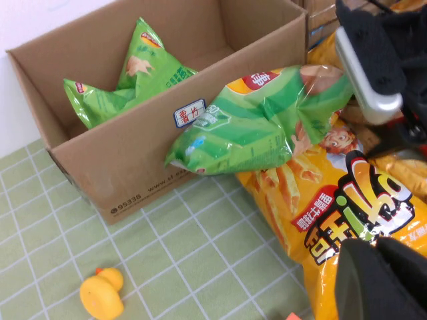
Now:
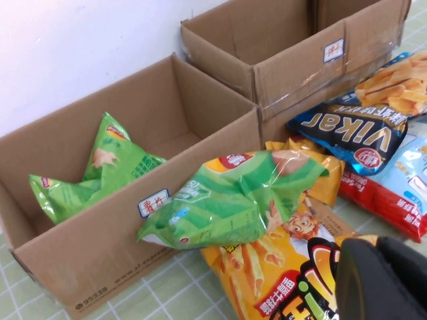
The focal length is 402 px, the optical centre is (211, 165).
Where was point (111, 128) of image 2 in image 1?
[146, 35]
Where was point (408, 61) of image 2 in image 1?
out of view
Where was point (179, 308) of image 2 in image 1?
[210, 219]
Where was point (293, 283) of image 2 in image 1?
[331, 198]
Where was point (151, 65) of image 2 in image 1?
out of view
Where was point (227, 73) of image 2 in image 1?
out of view
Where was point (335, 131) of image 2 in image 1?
hidden
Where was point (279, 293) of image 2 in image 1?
[317, 208]
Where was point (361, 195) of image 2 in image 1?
hidden
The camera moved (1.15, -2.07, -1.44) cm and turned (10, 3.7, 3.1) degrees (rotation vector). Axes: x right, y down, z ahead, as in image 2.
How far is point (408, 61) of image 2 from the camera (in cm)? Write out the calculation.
Match in image 1: out of view, so can't triangulate
Estimated depth ≈ 57.4 cm
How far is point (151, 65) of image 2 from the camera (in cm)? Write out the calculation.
Match in image 1: out of view, so can't triangulate
Estimated depth ≈ 61.5 cm
